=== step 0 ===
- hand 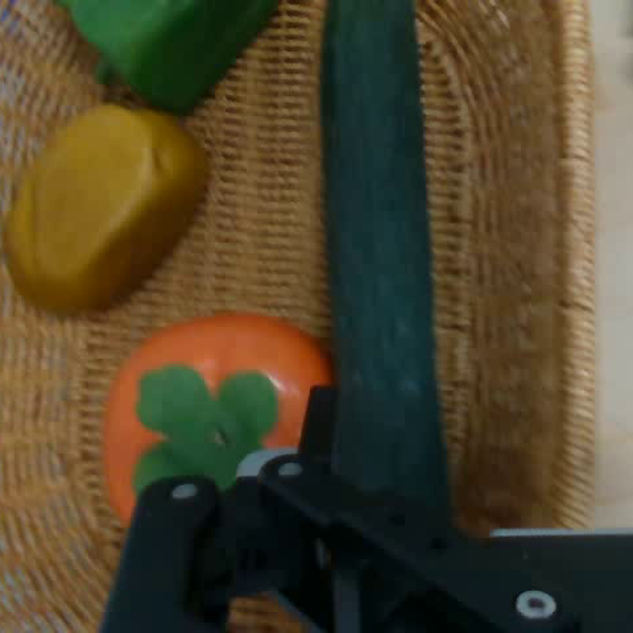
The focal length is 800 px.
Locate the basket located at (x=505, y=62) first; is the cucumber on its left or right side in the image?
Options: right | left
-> left
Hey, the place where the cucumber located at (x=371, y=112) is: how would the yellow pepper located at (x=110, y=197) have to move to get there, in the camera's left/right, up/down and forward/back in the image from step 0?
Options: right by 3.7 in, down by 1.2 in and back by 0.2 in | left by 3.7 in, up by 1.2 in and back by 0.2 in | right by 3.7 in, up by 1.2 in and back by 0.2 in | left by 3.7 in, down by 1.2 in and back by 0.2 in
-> right by 3.7 in, up by 1.2 in and back by 0.2 in
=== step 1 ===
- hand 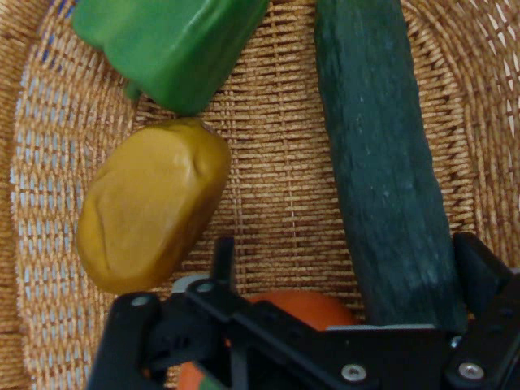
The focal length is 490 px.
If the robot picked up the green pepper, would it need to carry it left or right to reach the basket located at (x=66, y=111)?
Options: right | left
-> left
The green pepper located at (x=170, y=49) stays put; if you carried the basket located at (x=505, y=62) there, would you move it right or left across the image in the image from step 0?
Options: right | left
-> left
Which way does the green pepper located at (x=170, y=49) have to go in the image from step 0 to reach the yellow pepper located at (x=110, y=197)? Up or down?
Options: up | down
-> down
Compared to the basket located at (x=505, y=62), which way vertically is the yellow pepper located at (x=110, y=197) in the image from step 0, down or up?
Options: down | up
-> down
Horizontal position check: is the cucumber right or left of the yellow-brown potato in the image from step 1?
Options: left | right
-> right
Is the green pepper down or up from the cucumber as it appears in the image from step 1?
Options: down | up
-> up
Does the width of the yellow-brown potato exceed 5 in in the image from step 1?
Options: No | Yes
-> No
